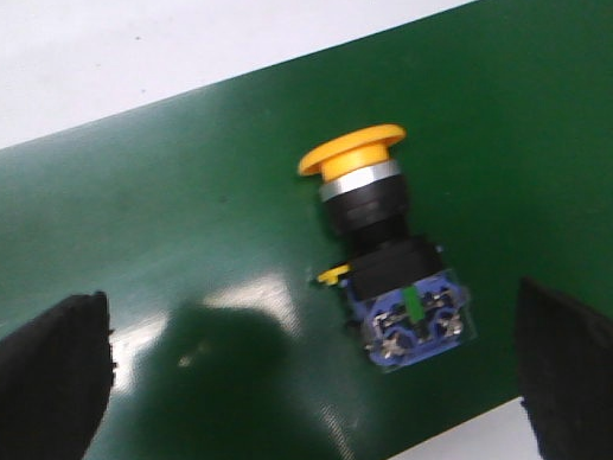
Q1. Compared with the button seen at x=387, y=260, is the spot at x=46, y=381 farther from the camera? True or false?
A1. false

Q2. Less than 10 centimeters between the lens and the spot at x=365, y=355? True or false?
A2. false

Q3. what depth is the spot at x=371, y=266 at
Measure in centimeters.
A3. 19.2

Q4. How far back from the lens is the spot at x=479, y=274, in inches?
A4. 8.8

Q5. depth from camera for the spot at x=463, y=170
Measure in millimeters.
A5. 229

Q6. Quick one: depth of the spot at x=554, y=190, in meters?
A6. 0.233

